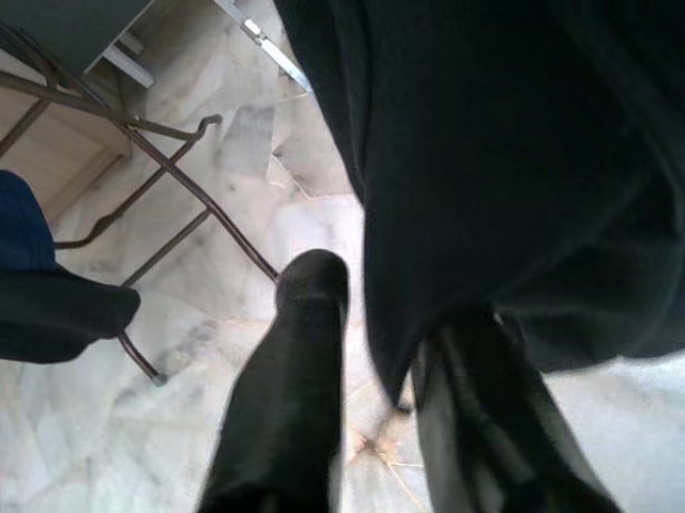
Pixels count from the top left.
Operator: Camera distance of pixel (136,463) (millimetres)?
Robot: 998 millimetres
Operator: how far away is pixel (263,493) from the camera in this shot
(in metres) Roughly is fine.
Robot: 0.06 metres
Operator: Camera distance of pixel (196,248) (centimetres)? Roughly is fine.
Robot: 108 centimetres
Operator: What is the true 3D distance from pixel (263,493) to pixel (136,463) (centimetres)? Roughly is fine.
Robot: 114 centimetres
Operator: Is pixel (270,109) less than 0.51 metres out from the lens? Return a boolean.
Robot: false
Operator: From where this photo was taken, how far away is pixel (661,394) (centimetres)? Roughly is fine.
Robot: 58 centimetres
